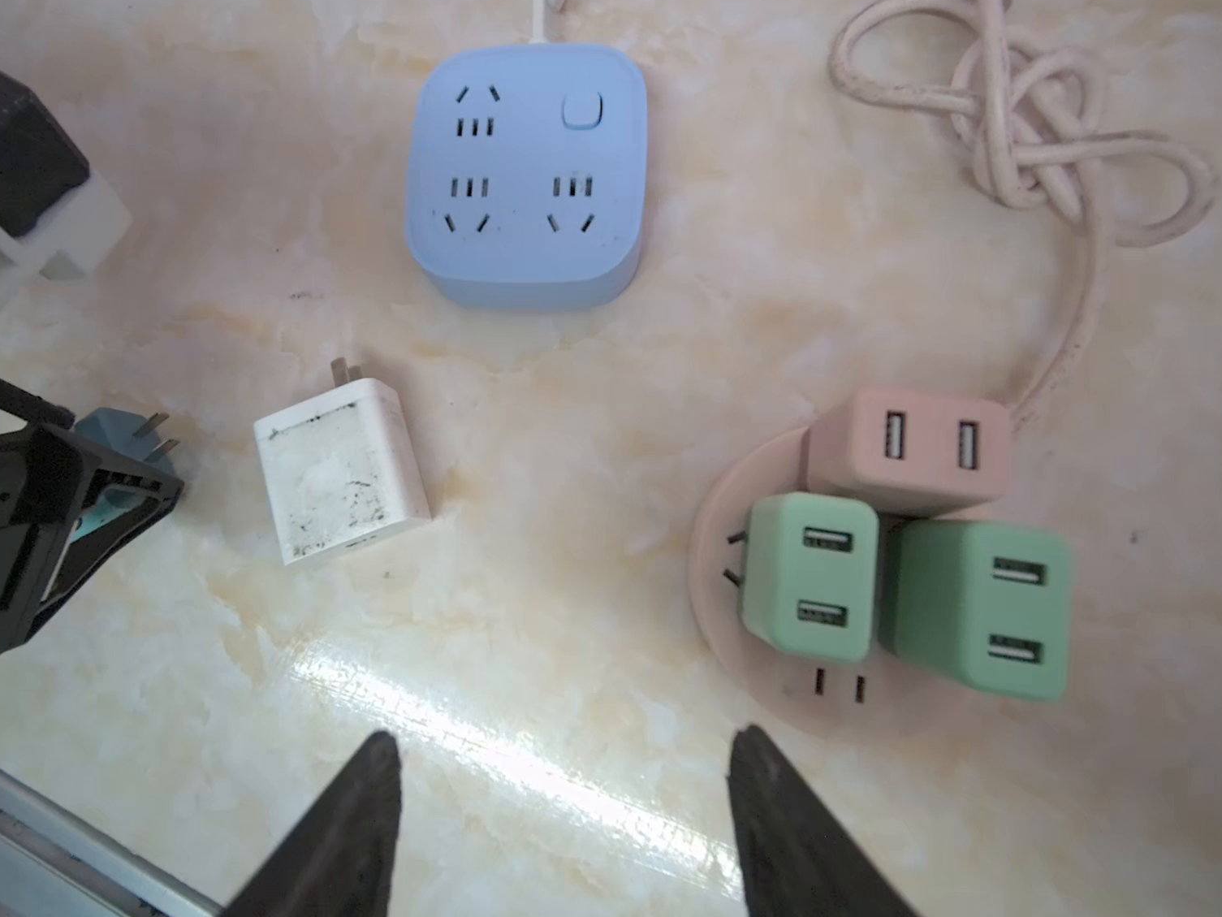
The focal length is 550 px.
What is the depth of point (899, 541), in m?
0.17
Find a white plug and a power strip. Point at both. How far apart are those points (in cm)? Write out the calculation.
White plug: at (341, 466), depth ≈ 21.1 cm
Power strip: at (528, 172), depth ≈ 21.9 cm
Offset in the image plane ≈ 13.2 cm
Depth offset = 21.9 − 21.1 = 0.8 cm
Straight-line distance = √(offset in the image plane² + depth offset²) = √(13.2² + 0.8²) = 13.2 cm
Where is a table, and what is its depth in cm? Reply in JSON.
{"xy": [628, 367], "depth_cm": 23.4}
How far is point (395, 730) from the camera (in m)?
0.23
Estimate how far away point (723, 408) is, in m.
0.23
